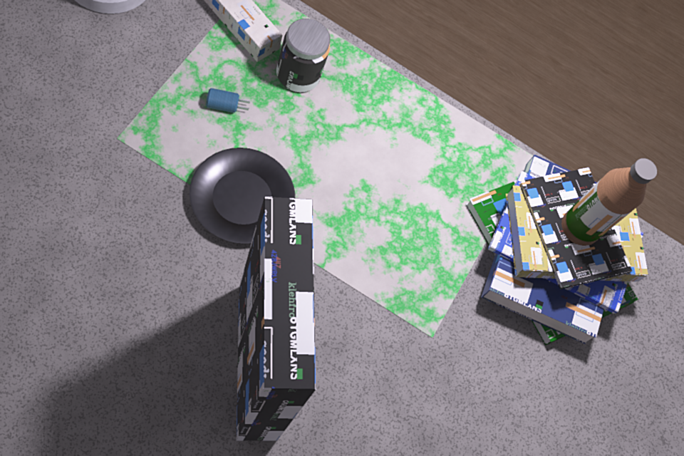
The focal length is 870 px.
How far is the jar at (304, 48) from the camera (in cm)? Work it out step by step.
Actual size ≈ 11.6 cm
Opposite edges: (295, 90), (312, 19)
Apparent size = sqrt((312 - 295)^2 + (90 - 19)^2) = 73 px
Distance = focal length * actual size / apparent size = 870 * 11.6 / 73 = 138.2 cm
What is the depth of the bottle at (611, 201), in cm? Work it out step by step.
Actual size ≈ 5.7 cm
Opposite edges: (596, 184), (625, 216)
Apparent size = sqrt((625 - 596)^2 + (216 - 184)^2) = 43 px
Distance = focal length * actual size / apparent size = 870 * 5.7 / 43 = 115.3 cm
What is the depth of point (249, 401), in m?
1.010
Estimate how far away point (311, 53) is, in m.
1.296
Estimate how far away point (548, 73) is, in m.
2.627
